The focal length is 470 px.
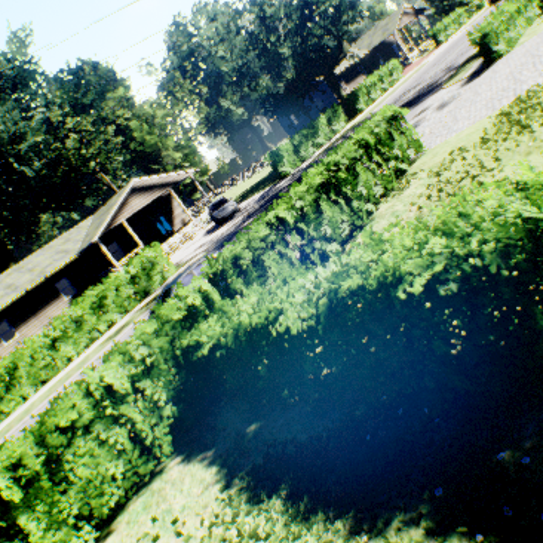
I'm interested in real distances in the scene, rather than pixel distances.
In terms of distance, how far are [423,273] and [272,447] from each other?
397cm

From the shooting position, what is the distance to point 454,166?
10965mm

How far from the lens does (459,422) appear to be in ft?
16.7

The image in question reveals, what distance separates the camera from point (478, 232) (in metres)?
3.89

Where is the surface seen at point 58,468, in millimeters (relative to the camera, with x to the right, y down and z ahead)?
(-3236, 2894, 7990)

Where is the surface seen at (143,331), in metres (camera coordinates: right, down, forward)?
(-2.31, 1.00, 9.00)

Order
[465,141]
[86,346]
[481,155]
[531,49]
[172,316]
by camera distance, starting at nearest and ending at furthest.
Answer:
[172,316], [481,155], [465,141], [531,49], [86,346]

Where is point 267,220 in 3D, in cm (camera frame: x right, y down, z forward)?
(-8, -135, 1179)

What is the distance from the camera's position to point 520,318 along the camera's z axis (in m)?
4.29

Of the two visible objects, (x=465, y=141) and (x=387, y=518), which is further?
(x=465, y=141)

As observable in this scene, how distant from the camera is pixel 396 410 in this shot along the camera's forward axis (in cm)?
592

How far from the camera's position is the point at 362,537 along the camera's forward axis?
4804mm

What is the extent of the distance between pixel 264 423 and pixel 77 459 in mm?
2917

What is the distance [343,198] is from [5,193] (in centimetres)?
4542

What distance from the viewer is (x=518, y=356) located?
4310mm

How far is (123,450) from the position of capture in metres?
9.43

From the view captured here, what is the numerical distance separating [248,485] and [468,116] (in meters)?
13.3

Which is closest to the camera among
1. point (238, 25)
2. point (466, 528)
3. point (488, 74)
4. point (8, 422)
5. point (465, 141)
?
point (466, 528)

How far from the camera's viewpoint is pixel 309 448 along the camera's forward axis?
21.6 feet

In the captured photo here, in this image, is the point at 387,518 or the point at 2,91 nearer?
the point at 387,518

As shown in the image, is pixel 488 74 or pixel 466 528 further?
pixel 488 74

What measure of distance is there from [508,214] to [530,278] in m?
0.52

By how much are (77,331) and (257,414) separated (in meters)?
18.9
